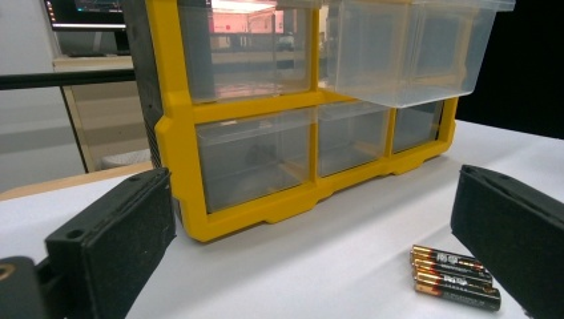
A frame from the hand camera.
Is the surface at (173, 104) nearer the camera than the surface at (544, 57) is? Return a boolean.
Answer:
true
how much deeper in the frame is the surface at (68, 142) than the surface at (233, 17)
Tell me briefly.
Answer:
That's about 94 centimetres.
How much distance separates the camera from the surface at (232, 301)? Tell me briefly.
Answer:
It's 20 centimetres away.
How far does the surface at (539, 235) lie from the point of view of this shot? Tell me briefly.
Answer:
The surface at (539, 235) sits about 6 centimetres away.
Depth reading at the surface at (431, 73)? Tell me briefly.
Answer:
The surface at (431, 73) sits about 23 centimetres away.
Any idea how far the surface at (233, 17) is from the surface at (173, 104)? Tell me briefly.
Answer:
Approximately 8 centimetres.
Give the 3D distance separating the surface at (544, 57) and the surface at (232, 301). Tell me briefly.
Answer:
106 centimetres
